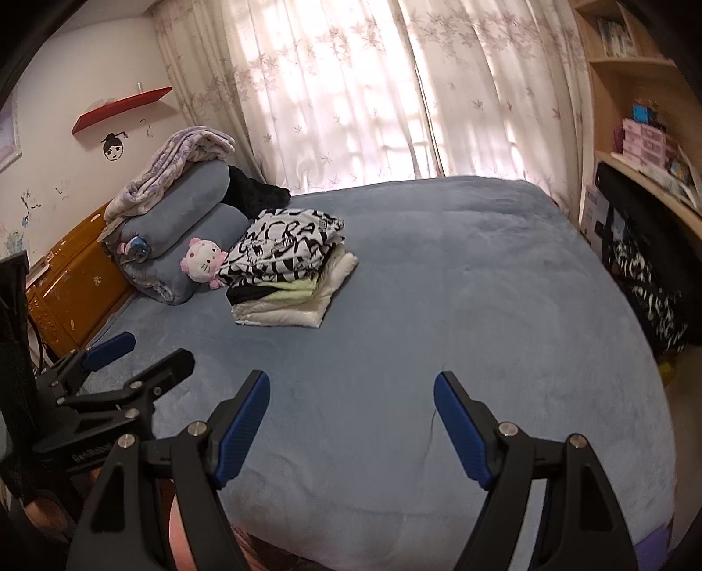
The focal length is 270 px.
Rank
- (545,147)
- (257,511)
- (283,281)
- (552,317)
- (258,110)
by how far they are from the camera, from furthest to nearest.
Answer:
1. (258,110)
2. (545,147)
3. (283,281)
4. (552,317)
5. (257,511)

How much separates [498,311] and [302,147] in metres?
1.291

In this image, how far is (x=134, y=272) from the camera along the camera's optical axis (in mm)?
843

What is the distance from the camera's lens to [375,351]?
516mm

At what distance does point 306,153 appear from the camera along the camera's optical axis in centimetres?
130.4

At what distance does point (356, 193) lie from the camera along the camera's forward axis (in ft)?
3.893

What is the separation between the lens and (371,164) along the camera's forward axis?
1284mm

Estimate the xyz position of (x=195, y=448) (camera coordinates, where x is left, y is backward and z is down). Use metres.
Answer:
(0.049, -0.066, 0.047)

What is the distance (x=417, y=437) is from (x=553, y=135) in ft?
4.326

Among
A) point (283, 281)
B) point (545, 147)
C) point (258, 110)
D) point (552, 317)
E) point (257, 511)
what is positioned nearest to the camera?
point (257, 511)

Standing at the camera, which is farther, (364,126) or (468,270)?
(364,126)

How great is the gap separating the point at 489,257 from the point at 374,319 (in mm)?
349

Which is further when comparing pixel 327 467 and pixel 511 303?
pixel 511 303

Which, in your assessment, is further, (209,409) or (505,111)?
(505,111)

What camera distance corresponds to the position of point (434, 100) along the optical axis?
0.936m

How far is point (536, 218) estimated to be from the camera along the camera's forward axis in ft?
2.324

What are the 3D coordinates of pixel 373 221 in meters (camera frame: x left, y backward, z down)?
(-0.081, -0.921, -0.280)

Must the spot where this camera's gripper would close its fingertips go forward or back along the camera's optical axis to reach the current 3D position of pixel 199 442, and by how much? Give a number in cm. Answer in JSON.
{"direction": "back", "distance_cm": 6.0}

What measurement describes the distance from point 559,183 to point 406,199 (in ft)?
2.594

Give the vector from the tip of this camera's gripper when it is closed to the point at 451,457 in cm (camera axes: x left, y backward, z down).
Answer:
(-14.5, -19.4, 19.0)

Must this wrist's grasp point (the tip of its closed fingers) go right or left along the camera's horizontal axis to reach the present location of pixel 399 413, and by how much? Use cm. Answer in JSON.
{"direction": "right", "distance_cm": 7.9}

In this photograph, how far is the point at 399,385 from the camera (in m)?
0.444

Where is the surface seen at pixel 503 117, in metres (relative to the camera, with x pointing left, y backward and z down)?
(-0.712, -0.879, -0.847)

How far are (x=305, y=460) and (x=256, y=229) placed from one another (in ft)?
2.008

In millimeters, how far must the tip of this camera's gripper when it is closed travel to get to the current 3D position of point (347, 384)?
365

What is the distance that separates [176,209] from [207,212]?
17.5 centimetres

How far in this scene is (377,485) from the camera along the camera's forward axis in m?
0.321
